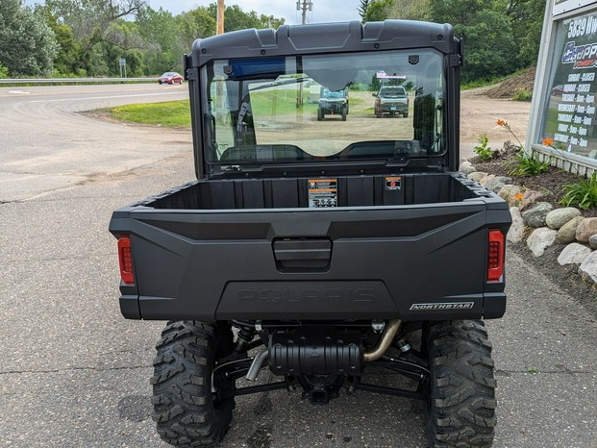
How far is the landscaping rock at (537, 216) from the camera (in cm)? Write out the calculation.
Edges: (524, 224), (553, 207)
Real size ≈ 39.0 cm
Size in pixels = √((553 - 524)² + (224 - 207)²) = 34 px
Focal length ≈ 500 px
Distance = focal length × real size / size in pixels = 500 × 39.0 / 34 = 573.5 cm
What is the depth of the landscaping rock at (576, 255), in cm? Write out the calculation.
Edges: (559, 253), (590, 253)
Real size ≈ 29.9 cm
Size in pixels = 590 - 559 = 31 px
Distance = focal length × real size / size in pixels = 500 × 29.9 / 31 = 482.3 cm
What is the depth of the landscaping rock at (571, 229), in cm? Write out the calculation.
Edges: (576, 216), (565, 244)
Real size ≈ 30.5 cm
Size in pixels = √((576 - 565)² + (244 - 216)²) = 30 px
Distance = focal length × real size / size in pixels = 500 × 30.5 / 30 = 508.3 cm
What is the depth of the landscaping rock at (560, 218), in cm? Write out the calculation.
Edges: (546, 226), (575, 207)
Real size ≈ 36.2 cm
Size in pixels = √((575 - 546)² + (226 - 207)²) = 35 px
Distance = focal length × real size / size in pixels = 500 × 36.2 / 35 = 517.1 cm
